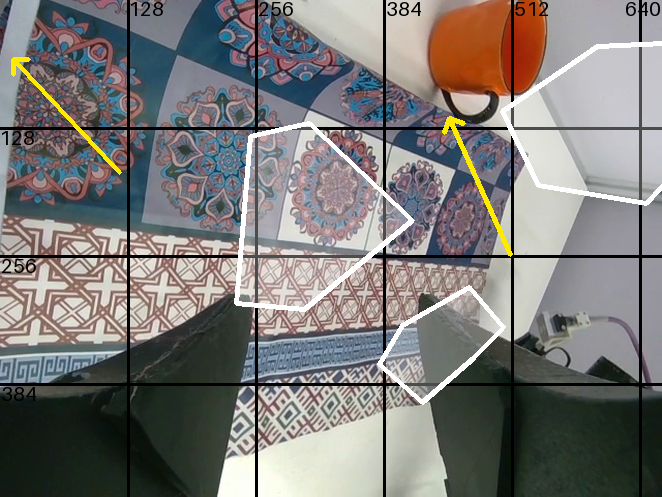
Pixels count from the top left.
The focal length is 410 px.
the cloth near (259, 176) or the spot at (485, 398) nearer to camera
The spot at (485, 398) is nearer the lens.
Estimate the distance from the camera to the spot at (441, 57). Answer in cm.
The camera is 41.5cm from the spot at (441, 57).
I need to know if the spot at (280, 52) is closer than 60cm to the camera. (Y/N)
Y
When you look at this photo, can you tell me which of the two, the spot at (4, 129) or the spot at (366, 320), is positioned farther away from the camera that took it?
The spot at (366, 320), it's more distant.
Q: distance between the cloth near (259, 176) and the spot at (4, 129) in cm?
Looks like 16.4cm.
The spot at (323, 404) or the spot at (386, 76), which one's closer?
The spot at (386, 76) is closest.
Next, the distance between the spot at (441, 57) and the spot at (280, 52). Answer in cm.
Close to 20.4cm.
